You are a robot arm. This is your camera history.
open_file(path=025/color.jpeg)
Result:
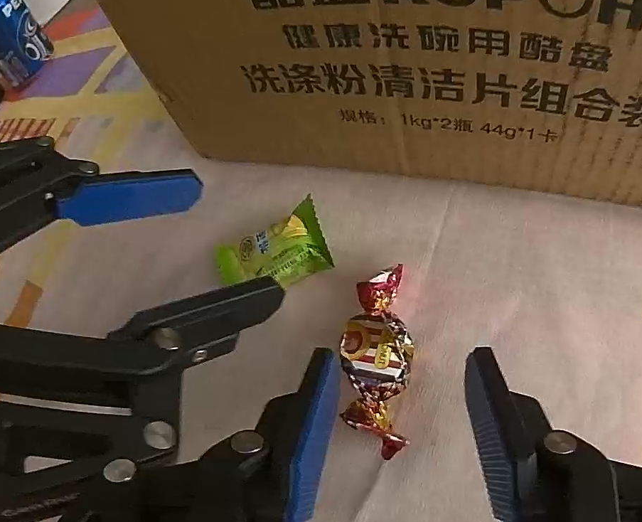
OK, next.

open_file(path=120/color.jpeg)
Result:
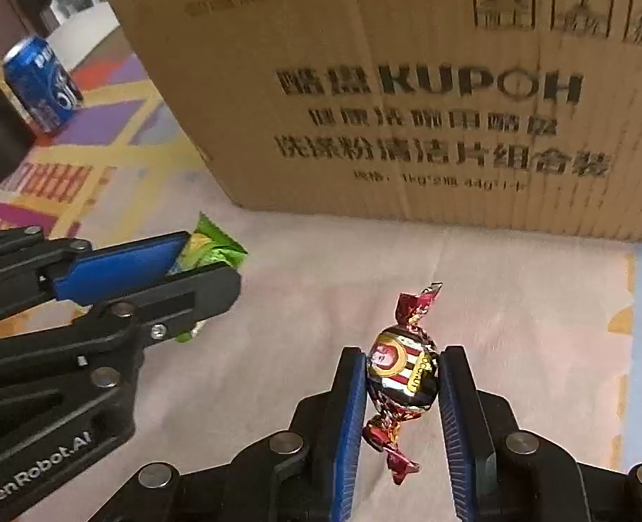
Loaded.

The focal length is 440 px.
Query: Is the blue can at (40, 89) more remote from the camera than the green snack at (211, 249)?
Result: Yes.
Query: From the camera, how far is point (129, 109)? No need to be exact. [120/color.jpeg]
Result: Point (129, 109) sits 38 cm from the camera.
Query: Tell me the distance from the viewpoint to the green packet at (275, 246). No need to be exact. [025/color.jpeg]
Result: The distance between the lens and the green packet at (275, 246) is 15 cm.
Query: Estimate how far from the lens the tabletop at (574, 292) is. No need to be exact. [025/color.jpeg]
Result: Along the camera's viewing axis, the tabletop at (574, 292) is 13 cm out.
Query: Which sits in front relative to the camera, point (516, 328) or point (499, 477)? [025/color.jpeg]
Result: Comparing how far point (516, 328) and point (499, 477) are from the camera, the nearer is point (499, 477).
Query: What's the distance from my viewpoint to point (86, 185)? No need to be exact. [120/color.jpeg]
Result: In camera coordinates, point (86, 185) has a depth of 33 cm.
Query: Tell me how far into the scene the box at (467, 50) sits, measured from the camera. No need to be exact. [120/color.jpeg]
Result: From the look of it, the box at (467, 50) is 11 cm from the camera.
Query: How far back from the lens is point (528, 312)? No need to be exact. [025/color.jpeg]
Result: Point (528, 312) lies at roughly 13 cm from the camera.
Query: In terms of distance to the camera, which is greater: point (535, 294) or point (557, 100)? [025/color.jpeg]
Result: Of point (535, 294) and point (557, 100), the one with the larger depth is point (535, 294).
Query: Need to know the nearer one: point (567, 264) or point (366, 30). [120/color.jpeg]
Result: Between point (567, 264) and point (366, 30), the lens is nearest to point (366, 30).
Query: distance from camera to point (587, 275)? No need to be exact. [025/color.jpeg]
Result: Point (587, 275) is at a depth of 13 cm.
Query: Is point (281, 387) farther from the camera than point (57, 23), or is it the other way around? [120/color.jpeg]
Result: As for point (281, 387) and point (57, 23), the farther away is point (57, 23).
